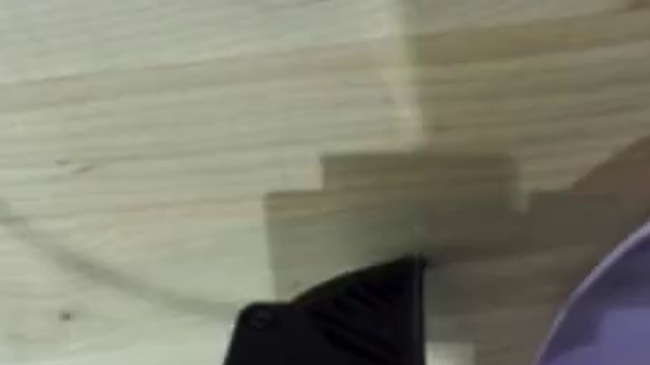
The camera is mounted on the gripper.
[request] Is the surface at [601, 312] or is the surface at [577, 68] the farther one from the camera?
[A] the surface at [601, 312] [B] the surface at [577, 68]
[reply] A
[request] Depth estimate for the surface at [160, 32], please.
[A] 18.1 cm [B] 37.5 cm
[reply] A
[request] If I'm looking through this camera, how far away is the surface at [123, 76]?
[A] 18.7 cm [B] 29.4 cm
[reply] A
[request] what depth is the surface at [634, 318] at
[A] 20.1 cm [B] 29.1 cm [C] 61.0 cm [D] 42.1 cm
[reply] A
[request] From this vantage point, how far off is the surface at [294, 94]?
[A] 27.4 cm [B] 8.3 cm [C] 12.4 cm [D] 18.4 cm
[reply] D
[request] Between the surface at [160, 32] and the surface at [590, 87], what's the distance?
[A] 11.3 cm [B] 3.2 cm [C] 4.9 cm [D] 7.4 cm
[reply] A
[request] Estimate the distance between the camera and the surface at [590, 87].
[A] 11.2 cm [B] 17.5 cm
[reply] B
